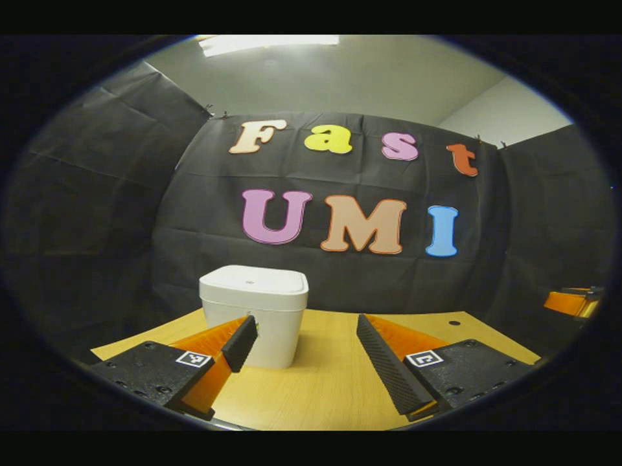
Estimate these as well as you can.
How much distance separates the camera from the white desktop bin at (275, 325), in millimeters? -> I'd say 353 millimeters.
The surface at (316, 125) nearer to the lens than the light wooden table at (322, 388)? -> no
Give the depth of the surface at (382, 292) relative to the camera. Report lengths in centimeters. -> Maybe 81.7 centimeters.
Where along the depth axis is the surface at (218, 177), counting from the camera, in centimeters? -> I'd say 89.8 centimeters.
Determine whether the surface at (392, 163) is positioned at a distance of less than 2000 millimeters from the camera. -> yes
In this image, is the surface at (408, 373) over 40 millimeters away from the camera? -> yes
